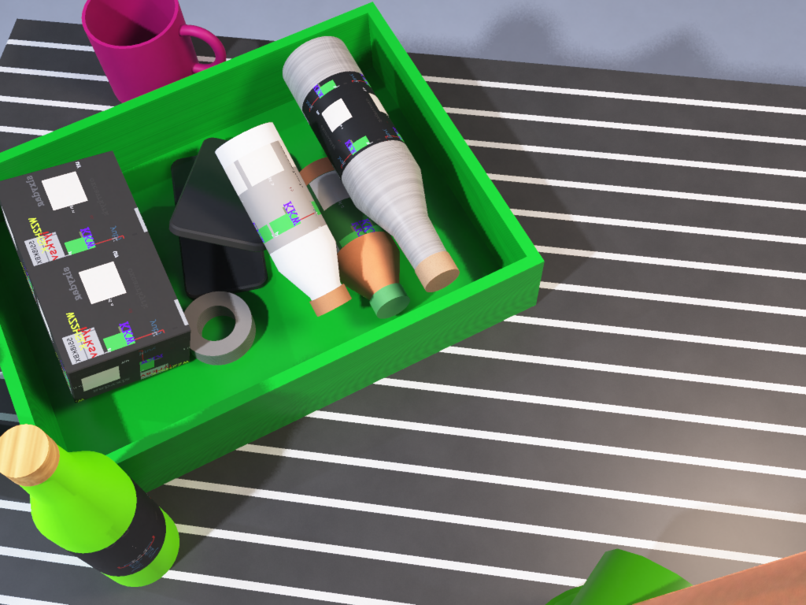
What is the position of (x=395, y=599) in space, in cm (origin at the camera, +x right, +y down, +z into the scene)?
(-0.5, 21.6, 70.7)

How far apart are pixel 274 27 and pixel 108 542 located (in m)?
1.678

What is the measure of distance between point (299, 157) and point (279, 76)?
0.247ft

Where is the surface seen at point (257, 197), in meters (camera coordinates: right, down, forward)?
(-0.108, -0.078, 0.719)

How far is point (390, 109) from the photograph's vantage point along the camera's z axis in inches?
35.53

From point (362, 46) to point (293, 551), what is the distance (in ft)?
1.500

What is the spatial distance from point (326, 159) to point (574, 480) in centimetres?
33.0

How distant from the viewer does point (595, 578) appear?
601 millimetres

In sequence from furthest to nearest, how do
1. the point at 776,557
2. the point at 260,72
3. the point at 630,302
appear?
the point at 260,72 > the point at 630,302 > the point at 776,557

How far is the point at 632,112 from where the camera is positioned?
0.895 m

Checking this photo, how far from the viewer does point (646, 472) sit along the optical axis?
2.437 ft

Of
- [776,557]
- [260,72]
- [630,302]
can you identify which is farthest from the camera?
[260,72]

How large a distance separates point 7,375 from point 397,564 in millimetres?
320

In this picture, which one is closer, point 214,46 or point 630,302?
point 630,302

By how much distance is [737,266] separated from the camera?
0.819 m

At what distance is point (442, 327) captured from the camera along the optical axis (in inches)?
29.76

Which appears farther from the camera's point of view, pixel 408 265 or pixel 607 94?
pixel 607 94

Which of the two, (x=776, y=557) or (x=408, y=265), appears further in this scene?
(x=408, y=265)

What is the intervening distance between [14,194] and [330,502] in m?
0.339

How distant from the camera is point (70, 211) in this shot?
75.3 cm

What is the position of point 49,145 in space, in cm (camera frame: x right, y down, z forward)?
(-29.6, -13.2, 81.3)

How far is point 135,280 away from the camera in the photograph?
0.741 metres

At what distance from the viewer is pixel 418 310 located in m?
0.728
